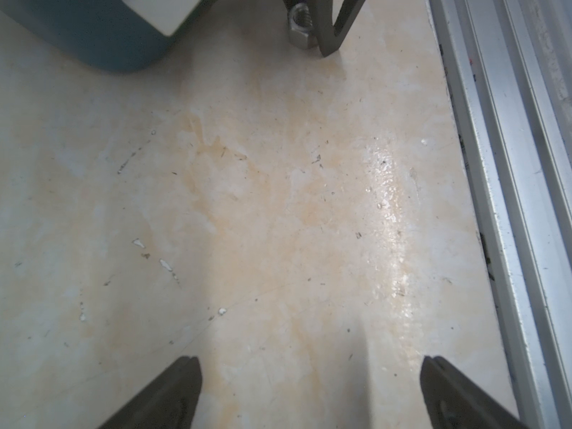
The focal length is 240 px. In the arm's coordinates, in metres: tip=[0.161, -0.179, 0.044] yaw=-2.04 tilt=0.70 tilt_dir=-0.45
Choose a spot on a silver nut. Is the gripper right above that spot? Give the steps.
Silver nut: pixel (301, 29)
Spot straight below the gripper: (304, 343)
Offset right in the image: about -0.001 m
Offset up in the image: about 0.187 m
Image right, in the arm's axes = (cos(yaw), sin(yaw)) = (cos(-2.04), sin(-2.04)) = (-0.452, -0.892)
Image up, in the arm's axes = (-sin(yaw), cos(yaw)) = (0.892, -0.452)
Move = offset right * image right + offset up * image up = -0.001 * (-0.452, -0.892) + 0.187 * (0.892, -0.452) = (0.167, -0.084) m
New position = tip + move = (0.161, -0.179) + (0.167, -0.084) = (0.328, -0.263) m
Distance to move = sqrt(0.167^2 + (-0.084)^2) = 0.187 m
Lined up (within 0.02 m)? 0.187 >= 0.02, so no
